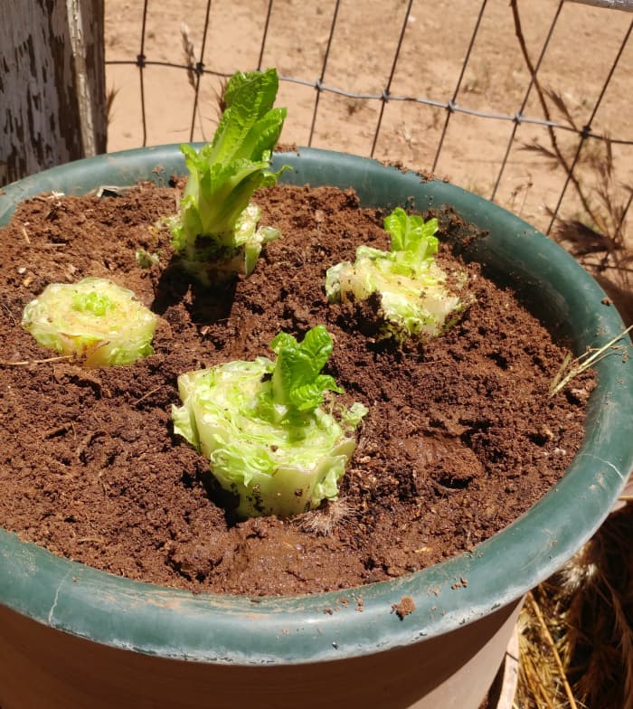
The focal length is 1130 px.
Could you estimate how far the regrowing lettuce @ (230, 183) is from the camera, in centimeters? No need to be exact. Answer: 69 cm
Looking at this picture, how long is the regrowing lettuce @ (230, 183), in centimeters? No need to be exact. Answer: 14 cm
